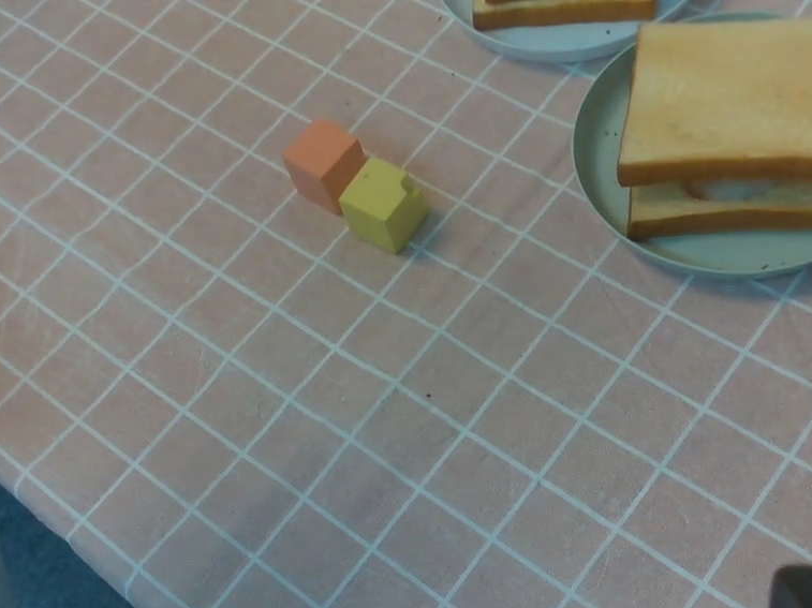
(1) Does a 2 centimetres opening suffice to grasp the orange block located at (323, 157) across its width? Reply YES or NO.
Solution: NO
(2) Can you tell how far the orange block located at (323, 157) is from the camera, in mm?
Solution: roughly 574 millimetres
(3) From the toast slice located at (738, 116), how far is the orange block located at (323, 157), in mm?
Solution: roughly 236 millimetres
